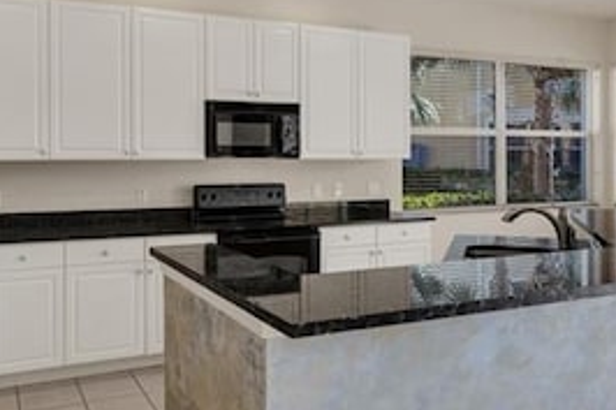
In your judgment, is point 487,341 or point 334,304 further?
point 487,341

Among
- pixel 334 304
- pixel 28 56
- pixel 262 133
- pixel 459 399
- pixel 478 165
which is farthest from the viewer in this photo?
pixel 478 165

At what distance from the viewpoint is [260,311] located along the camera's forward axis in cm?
132

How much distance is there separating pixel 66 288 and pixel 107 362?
0.59 m

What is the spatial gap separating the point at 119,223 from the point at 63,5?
4.99ft

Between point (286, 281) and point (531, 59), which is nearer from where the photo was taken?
point (286, 281)

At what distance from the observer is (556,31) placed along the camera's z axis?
21.7 feet

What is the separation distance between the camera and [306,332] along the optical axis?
1.23 metres

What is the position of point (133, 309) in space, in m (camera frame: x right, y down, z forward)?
(-1.13, 0.65, 3.99)

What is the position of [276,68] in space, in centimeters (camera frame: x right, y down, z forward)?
(-25, -104, 465)

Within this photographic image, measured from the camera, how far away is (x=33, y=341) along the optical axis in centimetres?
372

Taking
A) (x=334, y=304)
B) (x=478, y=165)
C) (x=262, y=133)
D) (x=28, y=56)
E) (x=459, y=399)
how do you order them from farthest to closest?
1. (x=478, y=165)
2. (x=262, y=133)
3. (x=28, y=56)
4. (x=459, y=399)
5. (x=334, y=304)

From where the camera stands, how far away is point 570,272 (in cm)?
173

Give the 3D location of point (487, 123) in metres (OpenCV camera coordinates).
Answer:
(1.78, -0.83, 6.35)

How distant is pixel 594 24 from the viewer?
6.83 meters

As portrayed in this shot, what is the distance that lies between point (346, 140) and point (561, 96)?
10.1ft

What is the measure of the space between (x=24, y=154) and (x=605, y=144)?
5950 mm

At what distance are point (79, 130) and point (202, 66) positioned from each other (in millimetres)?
972

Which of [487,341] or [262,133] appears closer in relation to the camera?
[487,341]

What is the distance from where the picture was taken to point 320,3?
522 centimetres

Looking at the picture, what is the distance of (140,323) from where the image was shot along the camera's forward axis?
4.02 m

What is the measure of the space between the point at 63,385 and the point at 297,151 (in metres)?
2.27

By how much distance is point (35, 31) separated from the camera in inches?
151
